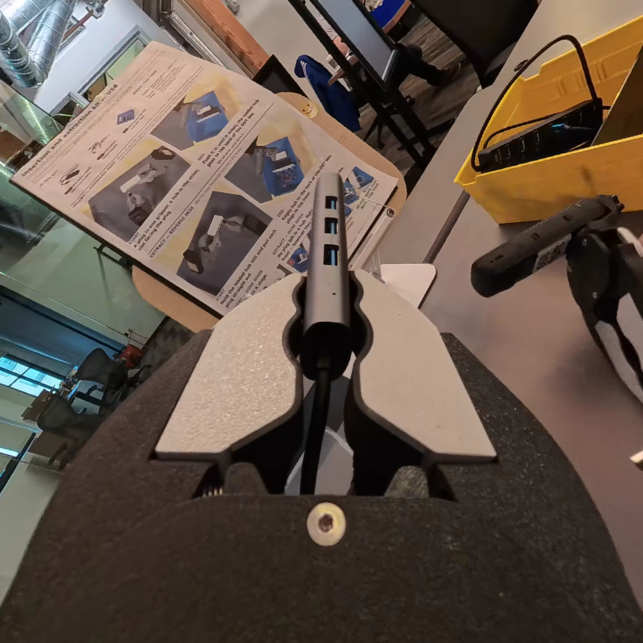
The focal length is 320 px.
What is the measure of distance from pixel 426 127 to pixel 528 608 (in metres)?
3.195

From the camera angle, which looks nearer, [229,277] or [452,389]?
[452,389]

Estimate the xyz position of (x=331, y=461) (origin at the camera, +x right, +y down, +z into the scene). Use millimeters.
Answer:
(14, 189, 460)

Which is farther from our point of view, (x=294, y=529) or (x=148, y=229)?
(x=148, y=229)

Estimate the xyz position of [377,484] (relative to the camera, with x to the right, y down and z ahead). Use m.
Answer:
(0.062, 0.177, 0.370)

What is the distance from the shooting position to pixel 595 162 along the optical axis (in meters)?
0.297

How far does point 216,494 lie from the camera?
0.066 metres

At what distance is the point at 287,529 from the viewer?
2.02 inches

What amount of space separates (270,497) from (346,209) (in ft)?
1.266

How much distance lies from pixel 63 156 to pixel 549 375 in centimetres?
62.8

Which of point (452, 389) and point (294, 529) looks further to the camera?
point (452, 389)

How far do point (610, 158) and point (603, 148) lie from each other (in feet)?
0.047

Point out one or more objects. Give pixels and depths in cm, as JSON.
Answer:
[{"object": "grey table", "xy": [529, 392], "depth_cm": 31.9}, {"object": "slim grey USB hub", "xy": [327, 266], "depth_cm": 11.1}, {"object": "yellow bin", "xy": [613, 170], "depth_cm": 29.7}, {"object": "instruction sheet", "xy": [178, 170], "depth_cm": 39.4}, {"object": "black hub", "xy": [542, 139], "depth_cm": 38.6}]

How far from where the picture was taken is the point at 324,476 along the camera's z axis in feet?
1.495

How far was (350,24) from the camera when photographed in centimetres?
78.9

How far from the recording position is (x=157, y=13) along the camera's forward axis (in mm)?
3309

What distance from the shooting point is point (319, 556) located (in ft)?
0.160

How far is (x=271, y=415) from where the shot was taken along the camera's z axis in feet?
0.236
